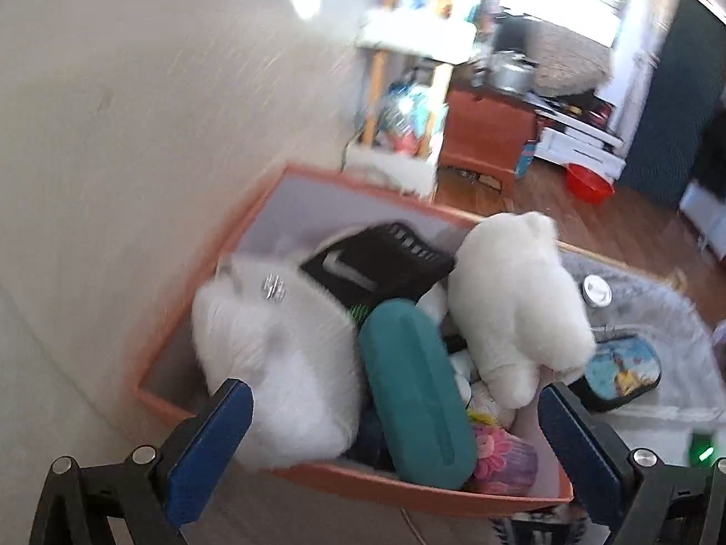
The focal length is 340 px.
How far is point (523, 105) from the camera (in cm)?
146.5
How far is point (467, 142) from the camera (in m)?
1.643
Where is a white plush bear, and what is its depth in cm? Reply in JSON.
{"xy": [516, 304], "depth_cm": 32.3}
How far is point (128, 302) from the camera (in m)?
0.203
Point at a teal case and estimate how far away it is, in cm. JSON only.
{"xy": [420, 410], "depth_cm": 26.5}
